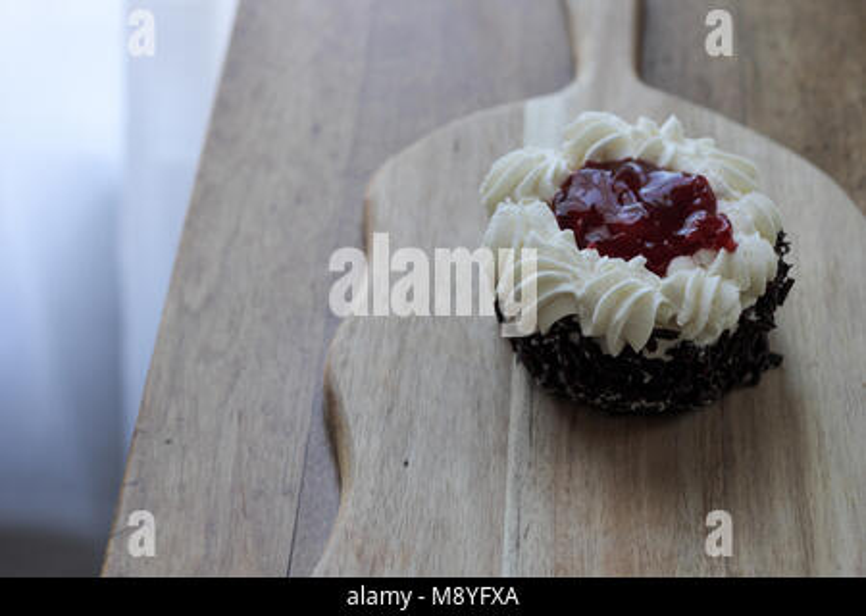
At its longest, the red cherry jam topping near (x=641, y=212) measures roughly 5.4 cm.
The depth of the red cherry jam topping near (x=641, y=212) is 49.5 cm.
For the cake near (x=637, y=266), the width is 9.0 cm.
